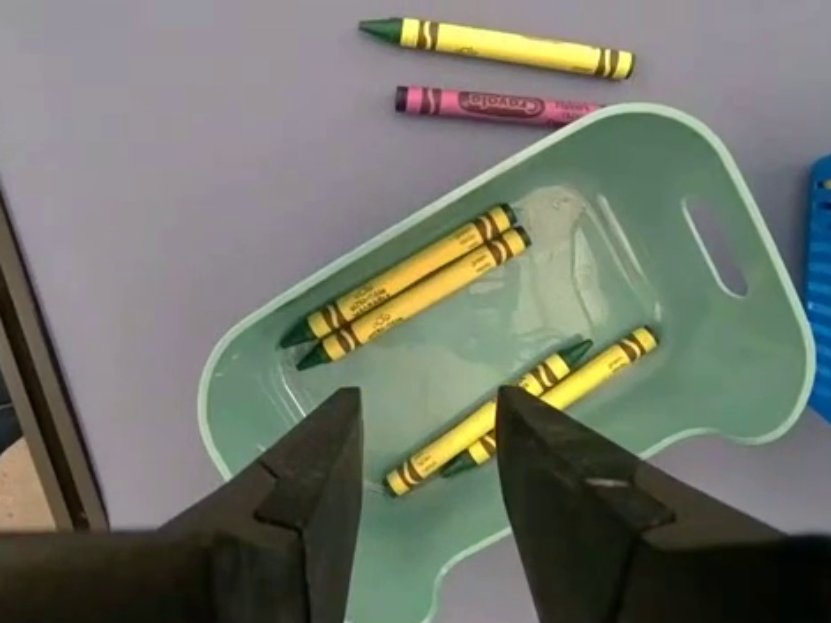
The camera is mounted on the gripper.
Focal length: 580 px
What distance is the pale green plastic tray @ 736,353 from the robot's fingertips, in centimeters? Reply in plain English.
Straight-line range from the fingertips to the pale green plastic tray @ 736,353: 11.8 cm.

